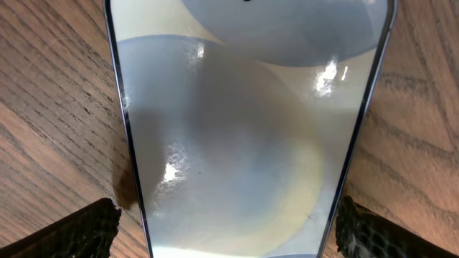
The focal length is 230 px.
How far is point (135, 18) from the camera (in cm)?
6.2
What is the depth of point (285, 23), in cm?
6.1
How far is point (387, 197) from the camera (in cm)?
9.5
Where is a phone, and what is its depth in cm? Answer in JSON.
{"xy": [246, 74], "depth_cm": 6.8}
